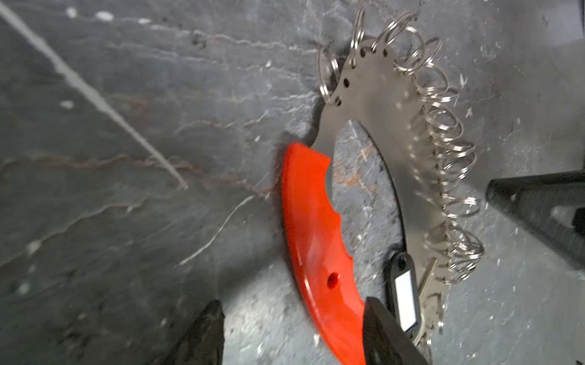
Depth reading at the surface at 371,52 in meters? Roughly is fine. Approx. 0.13 m.
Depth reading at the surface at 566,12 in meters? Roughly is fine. Approx. 0.34 m.
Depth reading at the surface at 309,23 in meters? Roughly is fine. Approx. 0.11 m.
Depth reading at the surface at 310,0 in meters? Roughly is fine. Approx. 0.11 m.
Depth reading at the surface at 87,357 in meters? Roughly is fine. Approx. 0.08 m.
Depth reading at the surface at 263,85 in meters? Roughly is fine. Approx. 0.10 m.
